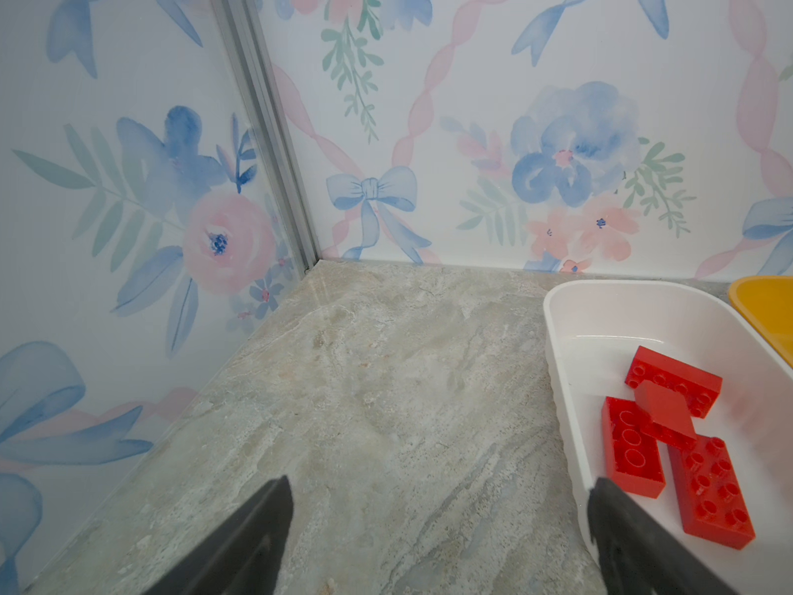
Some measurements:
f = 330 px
In this image, is the white tub at pixel (563, 319) less than 20 cm from the tips of the fingers? Reply YES or NO.
NO
How far ahead of your fingertips is the sorted red bricks at pixel (671, 412), counting only the way the gripper faces?
12 cm
Tell me whether the sorted red bricks at pixel (671, 412) sits left of the fingers. Reply YES or NO.
NO
